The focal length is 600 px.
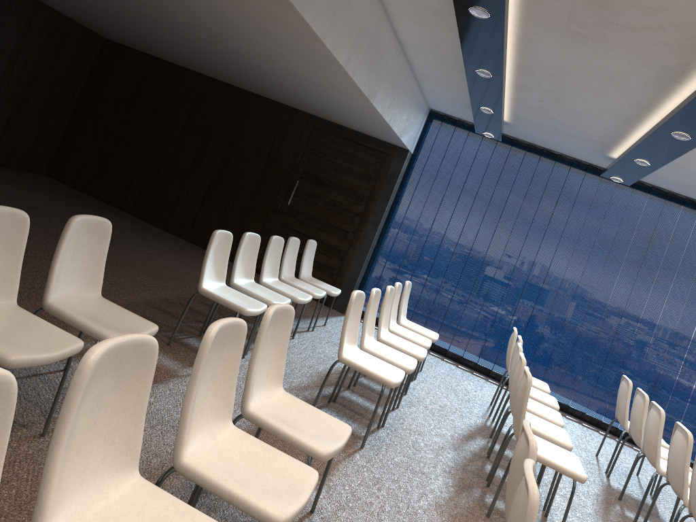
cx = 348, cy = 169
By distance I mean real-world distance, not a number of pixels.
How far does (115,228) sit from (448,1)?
17.9 feet

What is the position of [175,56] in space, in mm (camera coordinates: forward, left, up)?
(8544, 2471, 1610)

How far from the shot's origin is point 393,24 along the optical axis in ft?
18.2

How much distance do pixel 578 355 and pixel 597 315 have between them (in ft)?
1.83

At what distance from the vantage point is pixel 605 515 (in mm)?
4544

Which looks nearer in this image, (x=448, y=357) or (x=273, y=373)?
(x=273, y=373)

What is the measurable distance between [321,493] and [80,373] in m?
2.13

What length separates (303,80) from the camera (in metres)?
6.17

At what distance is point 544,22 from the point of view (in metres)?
4.16

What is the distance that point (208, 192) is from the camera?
355 inches

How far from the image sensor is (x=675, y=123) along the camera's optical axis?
14.4 feet

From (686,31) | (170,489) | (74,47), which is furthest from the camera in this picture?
(74,47)

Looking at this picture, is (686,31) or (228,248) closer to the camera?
(686,31)

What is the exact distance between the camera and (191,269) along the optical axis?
7196mm

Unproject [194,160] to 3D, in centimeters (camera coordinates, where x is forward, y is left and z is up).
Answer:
(914, 235, 14)

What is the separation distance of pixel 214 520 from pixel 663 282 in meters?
7.29

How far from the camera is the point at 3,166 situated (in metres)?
8.89

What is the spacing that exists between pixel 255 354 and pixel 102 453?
3.31 ft

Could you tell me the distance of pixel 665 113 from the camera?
4.96m

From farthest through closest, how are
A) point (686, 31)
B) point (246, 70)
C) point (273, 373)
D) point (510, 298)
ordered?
point (510, 298), point (246, 70), point (686, 31), point (273, 373)

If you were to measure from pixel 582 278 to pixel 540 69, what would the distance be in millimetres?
3756

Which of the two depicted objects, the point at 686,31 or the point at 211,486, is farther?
the point at 686,31

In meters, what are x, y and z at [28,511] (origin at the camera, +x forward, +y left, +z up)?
(2.17, 1.17, -1.25)
